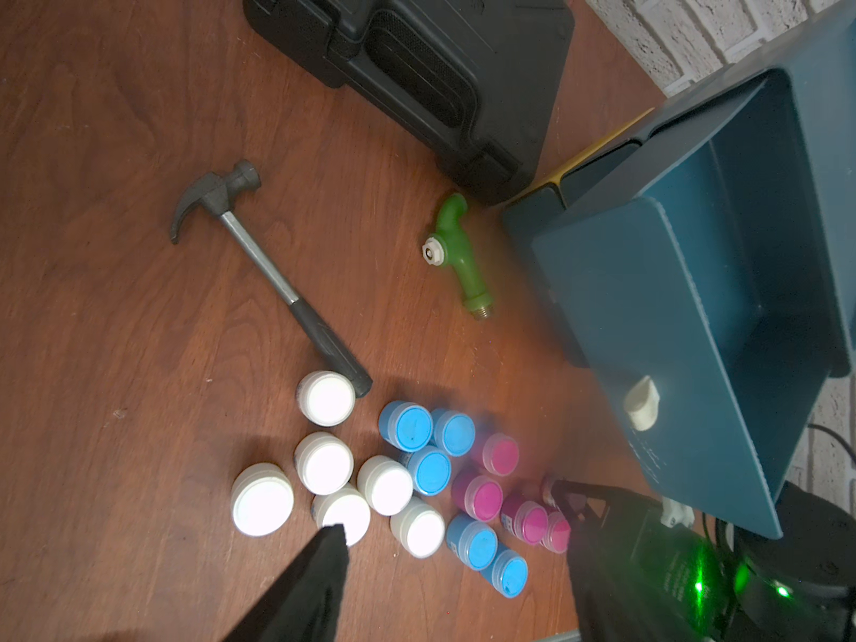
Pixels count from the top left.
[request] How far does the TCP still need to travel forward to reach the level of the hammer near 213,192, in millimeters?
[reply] ~174 mm.
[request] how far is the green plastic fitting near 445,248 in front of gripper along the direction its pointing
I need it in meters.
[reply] ~0.241 m.
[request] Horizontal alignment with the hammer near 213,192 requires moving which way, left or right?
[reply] Left.
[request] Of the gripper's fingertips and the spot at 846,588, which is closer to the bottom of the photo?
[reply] The spot at 846,588.
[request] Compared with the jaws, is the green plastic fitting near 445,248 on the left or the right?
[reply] Left.
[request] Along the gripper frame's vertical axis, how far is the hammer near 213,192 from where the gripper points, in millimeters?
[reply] 59 mm up.
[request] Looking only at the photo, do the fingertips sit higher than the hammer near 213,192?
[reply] No.
